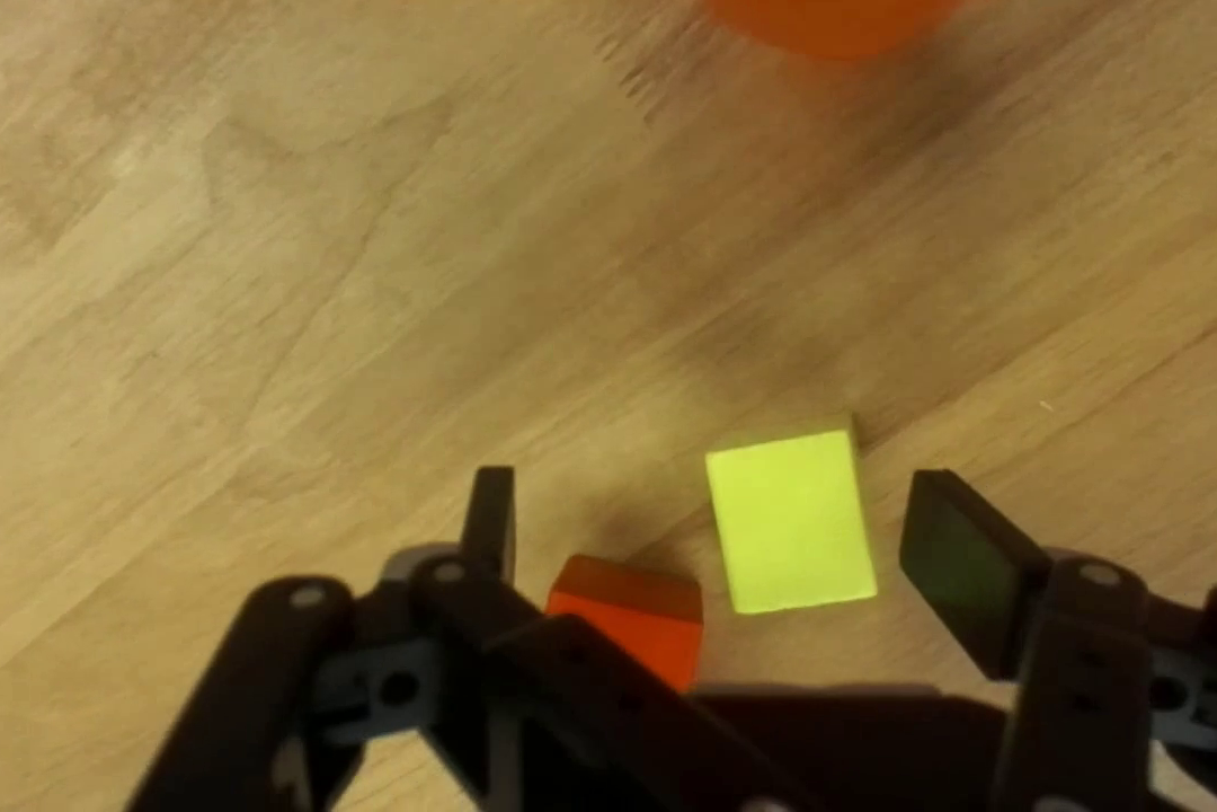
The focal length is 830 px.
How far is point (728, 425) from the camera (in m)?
0.193
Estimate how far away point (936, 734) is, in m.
0.089
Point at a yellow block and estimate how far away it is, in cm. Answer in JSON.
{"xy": [792, 521], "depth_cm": 16.4}
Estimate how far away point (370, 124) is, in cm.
20.1
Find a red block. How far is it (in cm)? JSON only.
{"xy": [641, 632], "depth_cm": 17.0}
